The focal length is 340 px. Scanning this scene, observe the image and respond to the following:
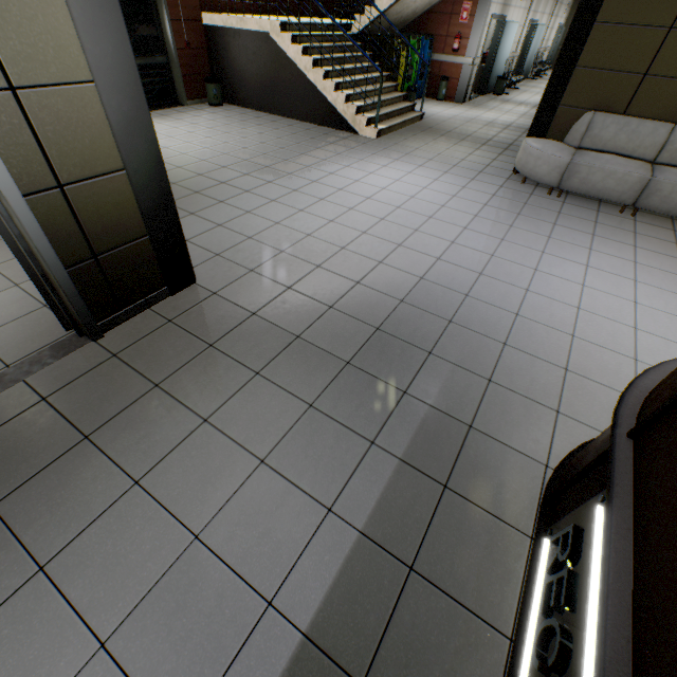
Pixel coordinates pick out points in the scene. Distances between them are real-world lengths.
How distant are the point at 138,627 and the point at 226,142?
7429 mm

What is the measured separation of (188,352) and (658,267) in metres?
5.38

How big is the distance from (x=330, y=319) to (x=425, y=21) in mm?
12603

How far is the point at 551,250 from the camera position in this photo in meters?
4.27

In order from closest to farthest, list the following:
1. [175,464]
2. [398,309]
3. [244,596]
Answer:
1. [244,596]
2. [175,464]
3. [398,309]

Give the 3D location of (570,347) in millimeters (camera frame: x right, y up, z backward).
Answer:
(2051, -79, -2990)

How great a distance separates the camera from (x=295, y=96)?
8.08m

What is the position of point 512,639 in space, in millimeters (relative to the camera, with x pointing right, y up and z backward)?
(796, -1377, -1549)

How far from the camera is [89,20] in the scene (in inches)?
74.9

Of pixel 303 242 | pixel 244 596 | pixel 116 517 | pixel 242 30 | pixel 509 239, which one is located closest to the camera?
pixel 244 596

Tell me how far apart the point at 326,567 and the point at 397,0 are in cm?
1203

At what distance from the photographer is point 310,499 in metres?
1.93

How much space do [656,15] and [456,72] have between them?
7.57m

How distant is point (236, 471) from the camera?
203 centimetres

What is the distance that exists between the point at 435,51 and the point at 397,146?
656cm

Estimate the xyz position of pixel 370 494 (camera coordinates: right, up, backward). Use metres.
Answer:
(0.19, -0.91, -1.97)

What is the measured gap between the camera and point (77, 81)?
1992 millimetres

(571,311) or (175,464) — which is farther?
(571,311)

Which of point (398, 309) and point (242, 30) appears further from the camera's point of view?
point (242, 30)

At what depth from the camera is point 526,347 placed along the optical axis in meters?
2.96

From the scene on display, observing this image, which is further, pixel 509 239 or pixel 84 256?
pixel 509 239

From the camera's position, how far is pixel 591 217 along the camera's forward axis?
5.10 m

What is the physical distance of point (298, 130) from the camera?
7.63m
